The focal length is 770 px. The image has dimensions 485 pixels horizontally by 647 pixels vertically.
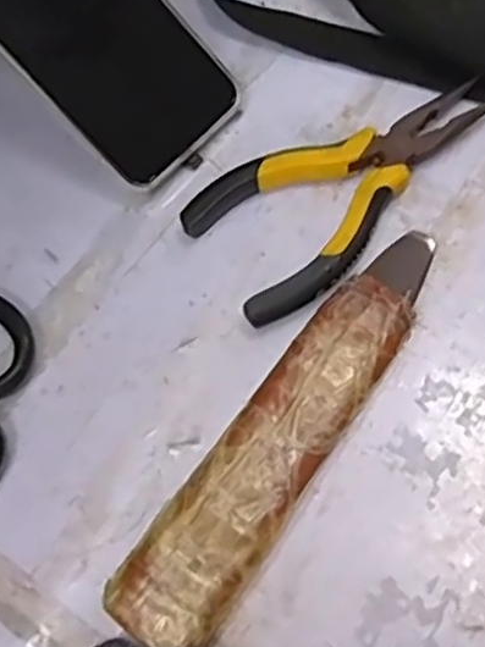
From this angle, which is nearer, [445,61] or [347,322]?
[347,322]

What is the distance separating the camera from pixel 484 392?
0.315m

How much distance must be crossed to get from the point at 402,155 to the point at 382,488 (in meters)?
0.147

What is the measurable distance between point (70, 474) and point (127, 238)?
107mm

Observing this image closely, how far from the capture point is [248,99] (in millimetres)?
382

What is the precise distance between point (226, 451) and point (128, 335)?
75mm

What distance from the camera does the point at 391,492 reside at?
306mm

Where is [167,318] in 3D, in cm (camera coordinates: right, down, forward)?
(-3.2, -0.3, 34.5)

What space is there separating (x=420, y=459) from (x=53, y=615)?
150 millimetres

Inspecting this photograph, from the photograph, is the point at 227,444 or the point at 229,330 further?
the point at 229,330

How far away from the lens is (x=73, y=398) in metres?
0.337

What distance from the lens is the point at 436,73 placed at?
37.2 centimetres

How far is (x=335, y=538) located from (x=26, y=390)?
0.142m

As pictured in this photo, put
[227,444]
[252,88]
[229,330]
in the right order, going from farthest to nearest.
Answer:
1. [252,88]
2. [229,330]
3. [227,444]

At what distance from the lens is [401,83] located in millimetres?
373

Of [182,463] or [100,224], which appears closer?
[182,463]

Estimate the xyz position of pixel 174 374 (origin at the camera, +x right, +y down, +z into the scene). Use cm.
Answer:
(-2.8, 2.1, 33.6)

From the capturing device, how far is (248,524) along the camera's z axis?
29.2cm

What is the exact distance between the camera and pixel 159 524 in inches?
11.70

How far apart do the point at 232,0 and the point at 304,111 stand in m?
0.083

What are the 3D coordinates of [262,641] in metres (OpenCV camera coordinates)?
(0.008, 0.114, 0.294)

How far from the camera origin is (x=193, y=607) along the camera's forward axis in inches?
11.20

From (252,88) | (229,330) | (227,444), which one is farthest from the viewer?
(252,88)
